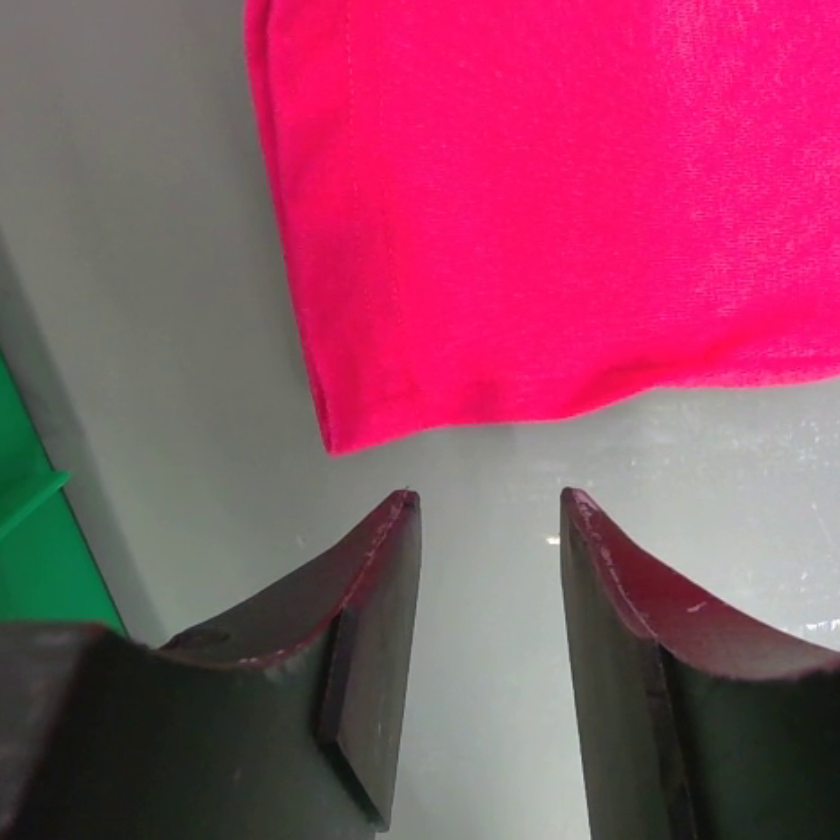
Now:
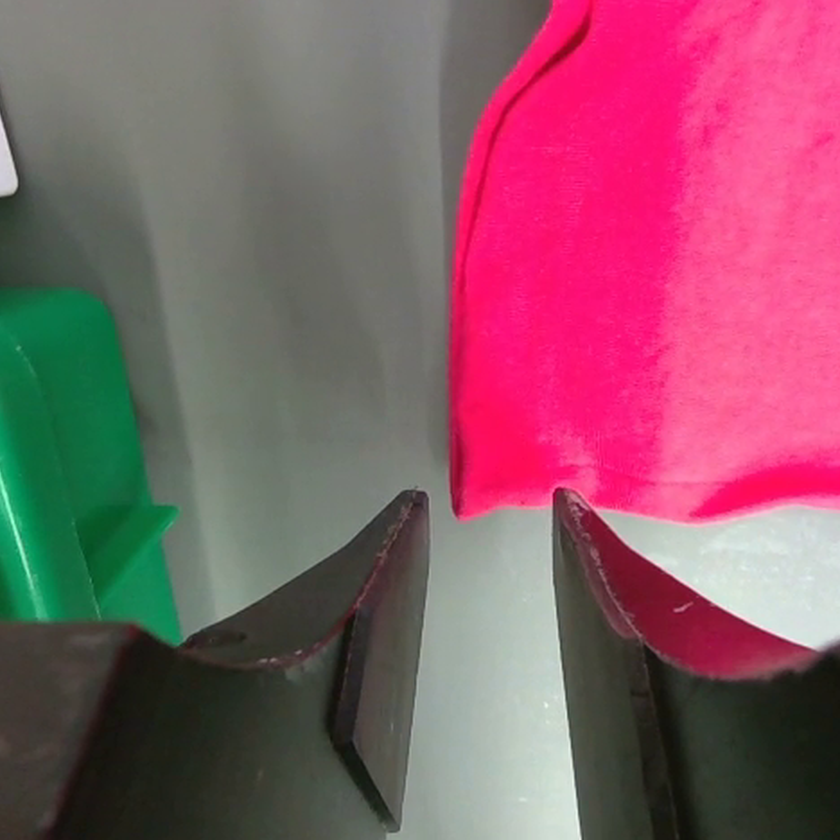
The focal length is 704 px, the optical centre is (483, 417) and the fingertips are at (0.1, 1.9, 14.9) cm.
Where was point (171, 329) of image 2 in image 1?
[32, 302]
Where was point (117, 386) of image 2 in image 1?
out of view
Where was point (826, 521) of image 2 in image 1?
[704, 402]
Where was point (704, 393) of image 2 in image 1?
[547, 287]
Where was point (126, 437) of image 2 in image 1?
[8, 410]
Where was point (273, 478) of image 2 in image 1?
[158, 433]
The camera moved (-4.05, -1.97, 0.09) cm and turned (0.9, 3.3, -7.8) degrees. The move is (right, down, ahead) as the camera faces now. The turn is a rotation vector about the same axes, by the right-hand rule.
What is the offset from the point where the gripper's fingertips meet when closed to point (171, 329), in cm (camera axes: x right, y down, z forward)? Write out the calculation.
Same point in image 1: (32, 302)
Lens distortion: small
Without the rotation = (32, 302) rotated by (-0.9, -3.3, 7.8) degrees = (-6, 244)
Shift in x = -6 - 171 = -177 px
Pixels from centre = -6 - 483 = -489 px
Depth = (focal length * move right - pixels from centre * move ahead) / shift = (704 * (-4.05) - (-489) * 0.09) / (-177) = (-2851.2 - (-44.01)) / (-177) = -2807.19 / (-177) = 15.9 cm
Right of the camera = (x - centre x) * depth / focal length = (171 - 483) * 15.9 / 704 = -7.0 cm
Down from the camera = (y - centre y) * depth / focal length = (329 - 417) * 15.9 / 704 = -2.0 cm
From the fingertips = (right, down, depth) - fingertips = (-7.0, -2.0, 15.9) - (0.1, 1.9, 14.9) = (-7.1, -3.9, 1.0) cm
Is that point where the fingertips would close? no
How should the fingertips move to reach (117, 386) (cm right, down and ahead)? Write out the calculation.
Same point in image 1: out of view, so can't triangulate
Depth: about 15.3 cm
Right of the camera = (x - centre x) * depth / focal length = (117 - 483) * 15.3 / 704 = -8.0 cm
Down from the camera = (y - centre y) * depth / focal length = (386 - 417) * 15.3 / 704 = -0.7 cm
From the fingertips = (right, down, depth) - fingertips = (-8.0, -0.7, 15.3) - (0.1, 1.9, 14.9) = (-8.1, -2.6, 0.4) cm
Is that point where the fingertips would close? no
